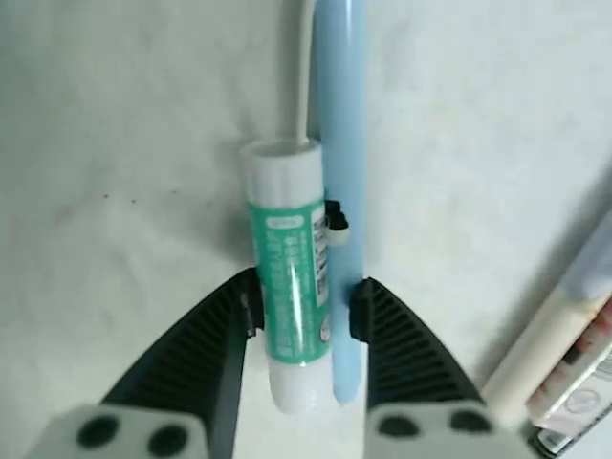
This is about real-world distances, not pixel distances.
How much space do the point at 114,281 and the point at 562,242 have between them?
0.153 metres

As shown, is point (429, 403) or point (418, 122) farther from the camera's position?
point (418, 122)

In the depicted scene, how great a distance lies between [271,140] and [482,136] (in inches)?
2.43

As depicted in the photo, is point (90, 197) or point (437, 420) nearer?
point (437, 420)

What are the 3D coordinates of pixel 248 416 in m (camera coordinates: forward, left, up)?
(0.191, 0.024, -0.085)

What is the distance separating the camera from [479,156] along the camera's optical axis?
12.9 cm

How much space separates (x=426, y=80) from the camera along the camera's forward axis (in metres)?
0.121

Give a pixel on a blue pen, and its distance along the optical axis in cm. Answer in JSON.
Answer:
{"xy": [339, 143], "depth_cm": 12.5}

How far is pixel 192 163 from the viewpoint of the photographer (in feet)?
0.436

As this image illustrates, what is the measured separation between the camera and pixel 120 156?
0.434 ft

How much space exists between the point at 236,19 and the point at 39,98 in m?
0.062

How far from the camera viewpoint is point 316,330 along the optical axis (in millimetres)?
139

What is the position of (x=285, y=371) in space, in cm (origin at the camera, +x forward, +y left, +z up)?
(14.7, 0.5, -5.0)

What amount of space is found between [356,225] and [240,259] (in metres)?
0.044

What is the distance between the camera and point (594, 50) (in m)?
0.115

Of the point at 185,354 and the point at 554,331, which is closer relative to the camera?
the point at 185,354

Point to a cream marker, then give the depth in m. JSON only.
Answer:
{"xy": [550, 335], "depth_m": 0.149}

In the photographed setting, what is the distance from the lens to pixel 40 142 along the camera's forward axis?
13.2cm

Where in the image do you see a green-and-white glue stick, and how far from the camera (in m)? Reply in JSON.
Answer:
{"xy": [287, 287], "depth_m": 0.133}

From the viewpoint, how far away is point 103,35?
11.7 centimetres
